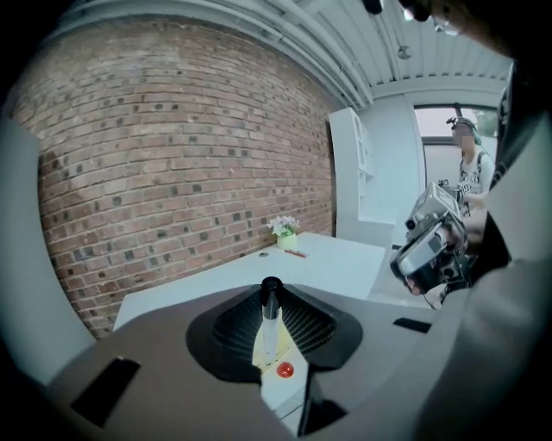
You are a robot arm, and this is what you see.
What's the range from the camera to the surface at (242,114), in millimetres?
Around 625 millimetres.

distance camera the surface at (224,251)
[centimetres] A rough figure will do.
The depth is 65 centimetres.

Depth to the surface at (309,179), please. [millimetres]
1075 millimetres or so.

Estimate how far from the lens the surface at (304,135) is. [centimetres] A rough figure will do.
The depth is 100 centimetres.

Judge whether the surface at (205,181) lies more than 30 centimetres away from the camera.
Yes.

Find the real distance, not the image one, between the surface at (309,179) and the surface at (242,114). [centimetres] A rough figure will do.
It comes to 71 centimetres.

